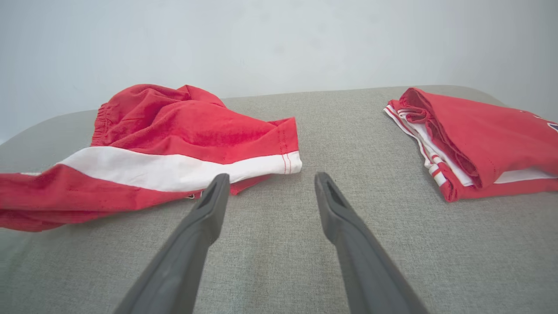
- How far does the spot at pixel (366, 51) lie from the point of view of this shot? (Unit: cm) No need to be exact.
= 51
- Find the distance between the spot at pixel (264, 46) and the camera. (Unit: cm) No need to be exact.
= 53
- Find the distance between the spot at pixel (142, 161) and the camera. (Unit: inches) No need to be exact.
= 8
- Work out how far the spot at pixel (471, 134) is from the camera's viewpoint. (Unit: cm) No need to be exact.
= 20
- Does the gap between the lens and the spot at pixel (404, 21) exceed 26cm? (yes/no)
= yes
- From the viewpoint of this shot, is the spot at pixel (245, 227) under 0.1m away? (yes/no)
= no
